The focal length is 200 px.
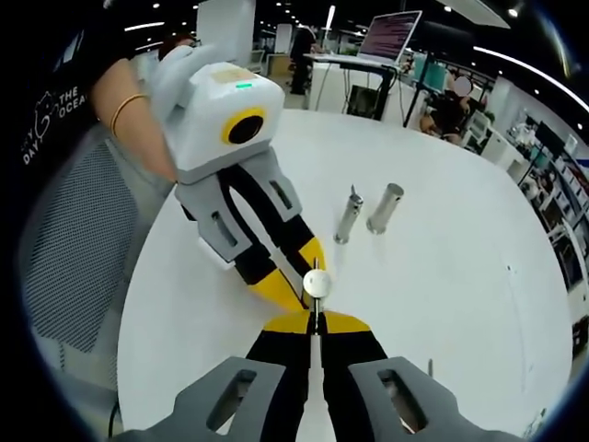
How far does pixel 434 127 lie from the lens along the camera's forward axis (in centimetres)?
159.8

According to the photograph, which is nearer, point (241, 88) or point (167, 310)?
point (241, 88)

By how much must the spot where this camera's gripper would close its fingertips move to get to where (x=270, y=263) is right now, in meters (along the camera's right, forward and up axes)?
(-0.029, 0.003, 0.035)

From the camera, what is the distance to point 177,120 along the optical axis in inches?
3.11

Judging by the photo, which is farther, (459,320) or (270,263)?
(459,320)

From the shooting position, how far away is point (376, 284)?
0.615ft

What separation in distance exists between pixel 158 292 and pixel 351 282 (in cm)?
20.5

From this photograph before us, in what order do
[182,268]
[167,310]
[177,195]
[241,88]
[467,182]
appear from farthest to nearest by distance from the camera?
[467,182]
[182,268]
[167,310]
[177,195]
[241,88]

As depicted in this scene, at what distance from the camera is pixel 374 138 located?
0.401 m

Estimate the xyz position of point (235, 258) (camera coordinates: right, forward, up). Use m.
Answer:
(-0.046, 0.118, -0.021)

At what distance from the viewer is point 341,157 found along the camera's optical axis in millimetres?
327

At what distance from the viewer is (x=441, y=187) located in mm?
316

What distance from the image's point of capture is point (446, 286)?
18.7 cm

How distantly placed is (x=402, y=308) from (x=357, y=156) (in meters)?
0.271

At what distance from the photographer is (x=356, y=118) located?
1.556 ft

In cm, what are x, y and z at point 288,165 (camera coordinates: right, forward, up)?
(-2.8, 29.8, 9.4)

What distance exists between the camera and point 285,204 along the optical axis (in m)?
0.152

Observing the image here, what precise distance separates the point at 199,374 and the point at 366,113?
251.9 centimetres

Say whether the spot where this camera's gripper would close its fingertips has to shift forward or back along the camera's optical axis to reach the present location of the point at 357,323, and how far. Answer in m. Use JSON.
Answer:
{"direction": "back", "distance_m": 0.038}

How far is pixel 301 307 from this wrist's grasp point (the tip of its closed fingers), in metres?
0.011

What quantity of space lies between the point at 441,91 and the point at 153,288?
6.547 ft

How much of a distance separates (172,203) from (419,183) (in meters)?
0.408

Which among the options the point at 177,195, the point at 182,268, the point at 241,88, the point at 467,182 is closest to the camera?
the point at 241,88

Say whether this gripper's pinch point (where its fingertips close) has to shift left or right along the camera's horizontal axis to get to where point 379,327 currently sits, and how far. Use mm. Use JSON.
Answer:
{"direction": "right", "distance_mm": 66}

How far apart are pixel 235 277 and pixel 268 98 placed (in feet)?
0.523

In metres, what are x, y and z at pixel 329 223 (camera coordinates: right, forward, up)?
(0.027, 0.233, 0.002)

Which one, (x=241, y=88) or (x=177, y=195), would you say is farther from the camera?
(x=177, y=195)
